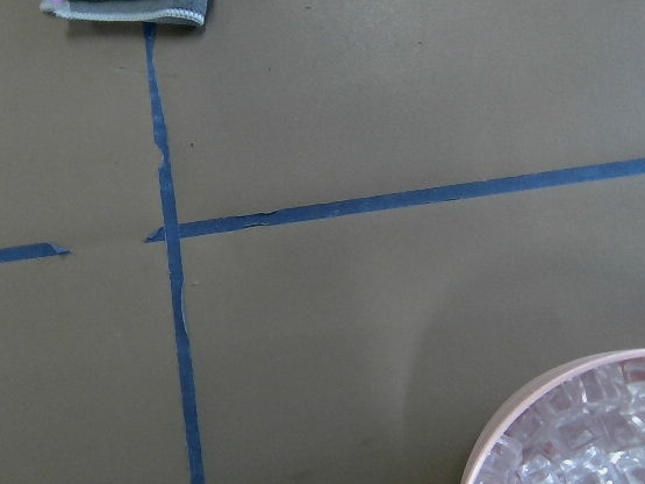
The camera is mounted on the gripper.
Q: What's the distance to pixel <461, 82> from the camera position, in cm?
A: 35.6
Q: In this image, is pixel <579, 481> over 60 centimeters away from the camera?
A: No.
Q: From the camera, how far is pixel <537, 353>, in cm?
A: 34.5
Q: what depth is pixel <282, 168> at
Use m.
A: 0.366
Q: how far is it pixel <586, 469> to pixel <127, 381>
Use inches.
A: 11.4
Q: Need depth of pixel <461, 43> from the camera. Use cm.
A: 35.7
